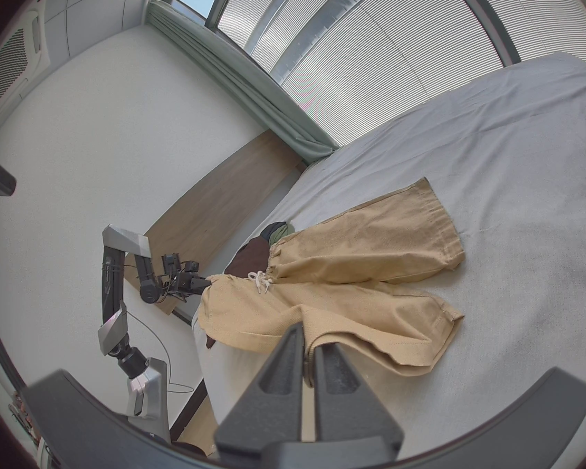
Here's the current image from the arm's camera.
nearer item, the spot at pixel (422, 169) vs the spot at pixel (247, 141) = spot at pixel (422, 169)
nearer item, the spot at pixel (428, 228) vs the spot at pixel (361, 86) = spot at pixel (428, 228)
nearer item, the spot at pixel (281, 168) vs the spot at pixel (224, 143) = spot at pixel (224, 143)
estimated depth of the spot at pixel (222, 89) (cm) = 120.2
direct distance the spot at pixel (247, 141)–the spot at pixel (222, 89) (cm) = 55.9
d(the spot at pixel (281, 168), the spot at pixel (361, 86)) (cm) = 82.1
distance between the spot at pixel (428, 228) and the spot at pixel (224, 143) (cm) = 136.6
